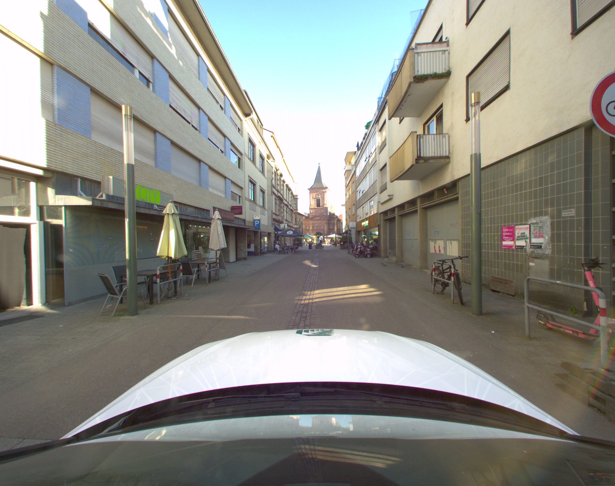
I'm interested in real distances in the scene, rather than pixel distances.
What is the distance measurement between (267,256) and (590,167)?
2136cm

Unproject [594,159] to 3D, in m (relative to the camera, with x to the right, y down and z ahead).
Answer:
(5.30, -1.52, 4.30)

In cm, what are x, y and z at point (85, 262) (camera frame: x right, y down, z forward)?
(-597, 54, 606)

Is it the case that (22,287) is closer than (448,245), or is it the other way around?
(22,287)

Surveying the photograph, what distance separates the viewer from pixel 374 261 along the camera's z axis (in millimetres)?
16336

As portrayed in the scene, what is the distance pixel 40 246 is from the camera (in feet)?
18.0

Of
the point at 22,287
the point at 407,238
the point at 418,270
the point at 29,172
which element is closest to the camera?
the point at 29,172

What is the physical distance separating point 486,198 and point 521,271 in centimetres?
234

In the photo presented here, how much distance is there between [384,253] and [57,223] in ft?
59.3

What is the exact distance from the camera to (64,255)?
18.4ft

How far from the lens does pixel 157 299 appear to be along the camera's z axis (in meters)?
6.12

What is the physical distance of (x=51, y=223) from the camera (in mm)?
5671

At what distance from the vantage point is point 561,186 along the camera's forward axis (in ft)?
15.7

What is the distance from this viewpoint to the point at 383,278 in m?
9.10

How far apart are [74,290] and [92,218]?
1922mm

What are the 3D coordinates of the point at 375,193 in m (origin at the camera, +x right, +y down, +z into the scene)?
(5.65, -4.22, 20.34)

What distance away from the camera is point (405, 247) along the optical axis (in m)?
15.0

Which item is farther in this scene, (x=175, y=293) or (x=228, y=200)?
(x=228, y=200)

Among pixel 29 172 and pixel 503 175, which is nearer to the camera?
pixel 29 172

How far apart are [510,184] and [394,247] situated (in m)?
11.6

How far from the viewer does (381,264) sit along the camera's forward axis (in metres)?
14.6

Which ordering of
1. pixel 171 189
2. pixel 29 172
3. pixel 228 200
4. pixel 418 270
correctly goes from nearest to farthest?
pixel 29 172 < pixel 171 189 < pixel 418 270 < pixel 228 200

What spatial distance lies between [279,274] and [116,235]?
6.12m
